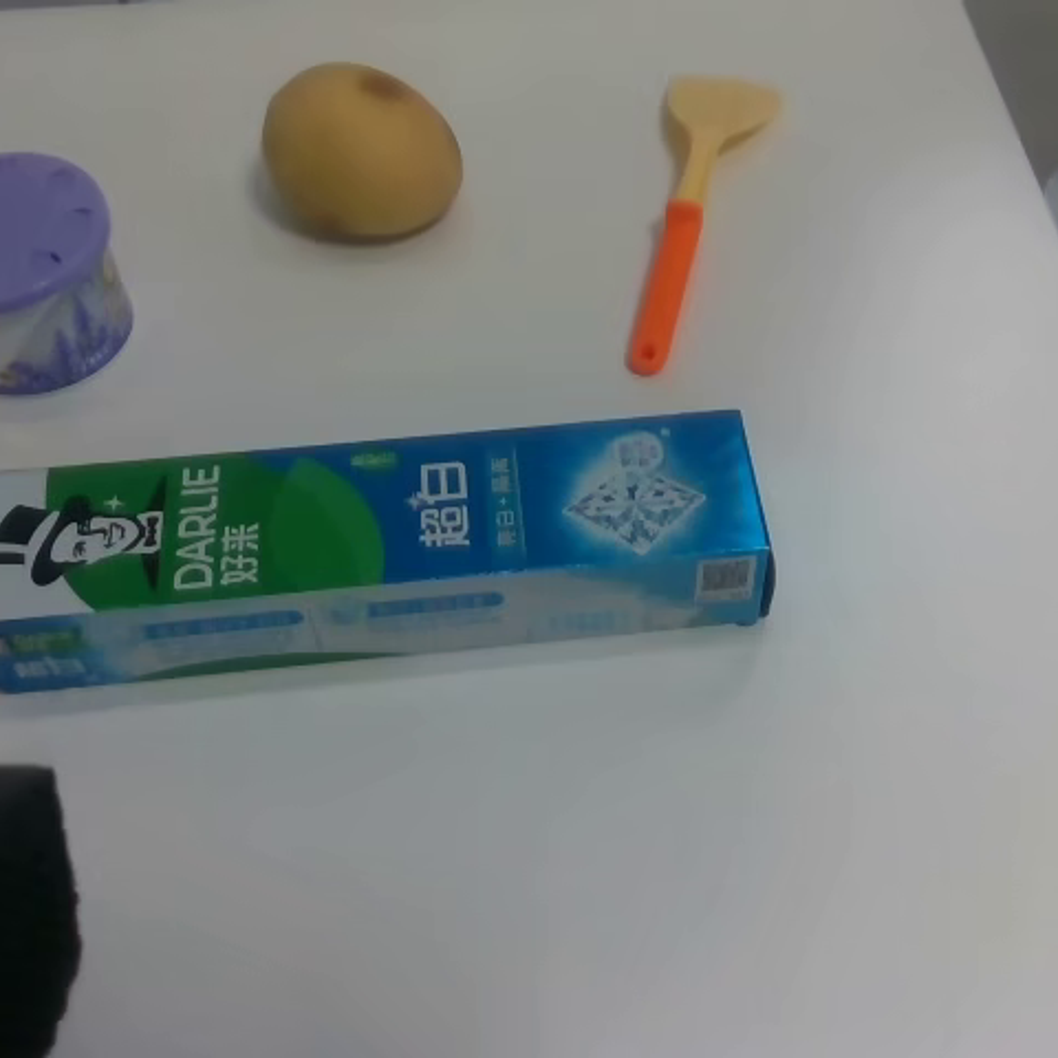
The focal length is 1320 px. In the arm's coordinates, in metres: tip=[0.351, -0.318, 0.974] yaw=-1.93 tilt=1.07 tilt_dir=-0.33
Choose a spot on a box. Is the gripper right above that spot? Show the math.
Box: at (366, 554)
Going straight down, the gripper lands: below the picture
Gap right in the picture ≈ -0.083 m
Gap up in the picture ≈ 0.194 m
Picture right, in the arm's axes = (cos(yaw), sin(yaw)) = (cos(-1.93), sin(-1.93)) = (-0.352, -0.936)
Picture up, in the arm's axes = (-sin(yaw), cos(yaw)) = (0.936, -0.352)
Move = gap right × picture right + gap up × picture up = -0.083 × (-0.352, -0.936) + 0.194 × (0.936, -0.352) = (0.211, 0.009) m
Target = tip + move = (0.351, -0.318) + (0.211, 0.009) = (0.562, -0.309) m
Distance to move = √(0.211² + 0.009²) = 0.211 m
Lined up (within 0.02 m)? 0.211 ≥ 0.02, so no
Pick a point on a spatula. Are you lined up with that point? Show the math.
Spatula: at (691, 210)
Going straight down, the gripper lands: below the picture
Gap right in the picture ≈ 0.024 m
Gap up in the picture ≈ 0.385 m
Picture right, in the arm's axes = (cos(yaw), sin(yaw)) = (cos(-1.93), sin(-1.93)) = (-0.352, -0.936)
Picture up, in the arm's axes = (-sin(yaw), cos(yaw)) = (0.936, -0.352)
Move = gap right × picture right + gap up × picture up = 0.024 × (-0.352, -0.936) + 0.385 × (0.936, -0.352) = (0.352, -0.158) m
Target = tip + move = (0.351, -0.318) + (0.352, -0.158) = (0.703, -0.476) m
Distance to move = √(0.352² + (-0.158)²) = 0.386 m
Lined up (within 0.02 m)? 0.386 ≥ 0.02, so no
